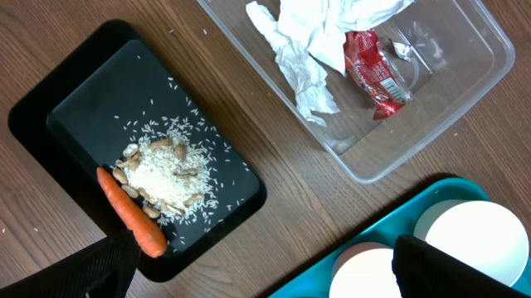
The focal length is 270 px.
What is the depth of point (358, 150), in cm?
34.3
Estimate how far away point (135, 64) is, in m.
0.327
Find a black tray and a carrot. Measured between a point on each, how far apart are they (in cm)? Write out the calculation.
Black tray: pixel (104, 84), depth ≈ 33.1 cm
Carrot: pixel (150, 238), depth ≈ 32.6 cm
Offset in the image plane ≈ 19.9 cm
Depth offset = 33.1 − 32.6 = 0.5 cm
Total distance = √(offset in the image plane² + depth offset²) = √(19.9² + 0.5²) = 19.9 cm
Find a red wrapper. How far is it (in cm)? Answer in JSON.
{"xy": [367, 67], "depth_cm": 30.9}
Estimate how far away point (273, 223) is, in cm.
35.4
